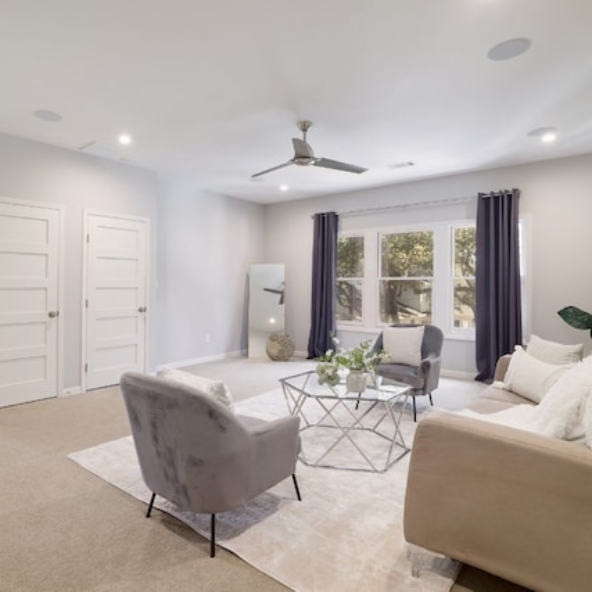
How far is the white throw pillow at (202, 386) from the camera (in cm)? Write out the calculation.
Edges: (157, 371), (232, 405)
Real span ≈ 43.6 cm
Span in the image = √((232 − 157)² + (405 − 371)²) = 82 px
Focal length ≈ 420 px
Depth = focal length × real span / span in the image = 420 × 43.6 / 82 = 223.3 cm
